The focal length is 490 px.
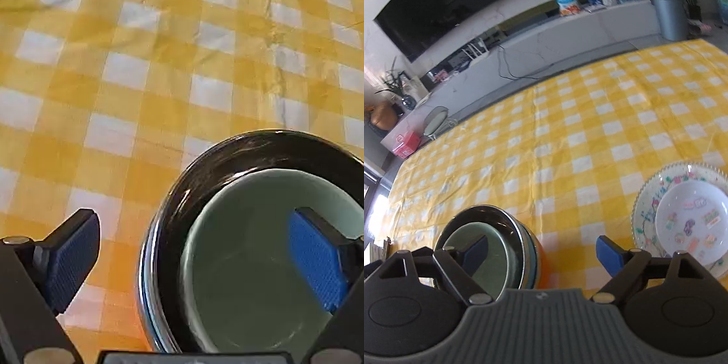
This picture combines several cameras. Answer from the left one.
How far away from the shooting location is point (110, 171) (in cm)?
30.1

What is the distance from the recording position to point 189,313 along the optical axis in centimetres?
17.8

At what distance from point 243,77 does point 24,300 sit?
31.3cm

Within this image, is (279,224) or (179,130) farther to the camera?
(179,130)

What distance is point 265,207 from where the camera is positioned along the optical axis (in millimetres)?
208

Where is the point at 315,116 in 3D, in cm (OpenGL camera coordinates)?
(10.4, 5.0, -36.9)

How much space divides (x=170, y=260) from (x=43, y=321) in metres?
0.112

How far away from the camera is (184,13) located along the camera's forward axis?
0.381 metres

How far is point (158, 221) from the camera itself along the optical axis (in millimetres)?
186

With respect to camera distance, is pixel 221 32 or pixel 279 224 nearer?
pixel 279 224

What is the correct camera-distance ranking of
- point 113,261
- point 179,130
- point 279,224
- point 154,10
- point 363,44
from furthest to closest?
1. point 363,44
2. point 154,10
3. point 179,130
4. point 113,261
5. point 279,224

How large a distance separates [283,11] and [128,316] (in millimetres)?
303

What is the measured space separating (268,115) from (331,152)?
0.455 feet

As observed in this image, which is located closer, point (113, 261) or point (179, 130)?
point (113, 261)

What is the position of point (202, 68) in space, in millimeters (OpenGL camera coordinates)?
(15, 85, -360)

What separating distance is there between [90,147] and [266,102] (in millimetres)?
140

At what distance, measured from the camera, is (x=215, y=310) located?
18.8 cm

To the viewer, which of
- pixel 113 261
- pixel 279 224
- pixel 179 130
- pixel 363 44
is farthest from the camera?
pixel 363 44

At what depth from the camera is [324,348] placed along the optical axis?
0.219ft

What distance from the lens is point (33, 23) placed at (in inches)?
13.18

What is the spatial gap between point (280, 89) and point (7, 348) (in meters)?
0.336

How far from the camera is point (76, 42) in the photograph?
338mm

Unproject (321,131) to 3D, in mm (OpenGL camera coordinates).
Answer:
(106, 37, -363)
